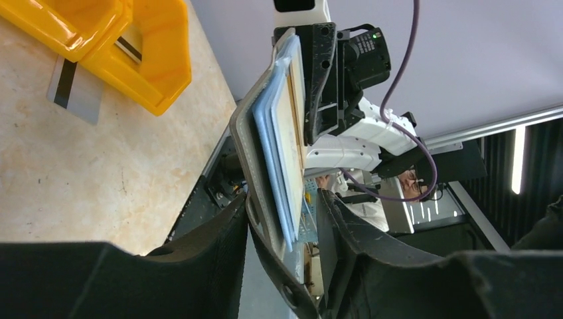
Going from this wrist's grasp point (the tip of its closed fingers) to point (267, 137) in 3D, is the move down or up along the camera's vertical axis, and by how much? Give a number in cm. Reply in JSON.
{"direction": "up", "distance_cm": 2.9}

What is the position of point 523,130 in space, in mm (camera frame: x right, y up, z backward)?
(2540, 309, -3034)

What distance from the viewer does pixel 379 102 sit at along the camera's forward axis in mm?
812

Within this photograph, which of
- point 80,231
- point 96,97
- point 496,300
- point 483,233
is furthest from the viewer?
point 483,233

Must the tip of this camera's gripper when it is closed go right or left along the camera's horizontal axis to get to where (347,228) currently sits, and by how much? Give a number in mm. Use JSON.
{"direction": "right", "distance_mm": 20}

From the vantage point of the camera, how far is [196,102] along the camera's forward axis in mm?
563

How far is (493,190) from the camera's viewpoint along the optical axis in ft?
12.805

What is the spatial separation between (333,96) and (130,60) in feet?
0.958

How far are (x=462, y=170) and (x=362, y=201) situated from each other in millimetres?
639

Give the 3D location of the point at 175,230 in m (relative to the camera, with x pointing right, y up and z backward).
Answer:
(-0.156, -0.100, -0.402)

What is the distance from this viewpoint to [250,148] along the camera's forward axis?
123 millimetres

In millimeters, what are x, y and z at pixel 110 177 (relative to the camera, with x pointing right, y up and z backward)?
(-196, -20, -317)

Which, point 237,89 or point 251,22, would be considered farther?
point 237,89

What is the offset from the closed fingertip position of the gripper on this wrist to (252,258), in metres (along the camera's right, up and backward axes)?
(-0.073, -0.196, -0.473)

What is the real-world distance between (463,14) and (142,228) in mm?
817

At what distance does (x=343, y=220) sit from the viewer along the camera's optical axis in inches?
4.12

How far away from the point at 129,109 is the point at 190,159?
0.461 feet

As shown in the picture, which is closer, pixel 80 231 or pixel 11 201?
pixel 11 201

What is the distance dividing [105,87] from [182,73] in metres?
0.096

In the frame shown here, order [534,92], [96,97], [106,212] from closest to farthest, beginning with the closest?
[106,212] → [96,97] → [534,92]

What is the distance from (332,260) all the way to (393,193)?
1092 millimetres

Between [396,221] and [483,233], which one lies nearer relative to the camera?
[396,221]

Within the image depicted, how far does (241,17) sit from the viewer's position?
71.3 cm

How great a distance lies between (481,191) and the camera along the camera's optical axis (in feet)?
13.747

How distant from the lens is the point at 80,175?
282 millimetres

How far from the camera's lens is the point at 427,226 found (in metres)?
5.223

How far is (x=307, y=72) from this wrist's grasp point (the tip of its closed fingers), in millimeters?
152
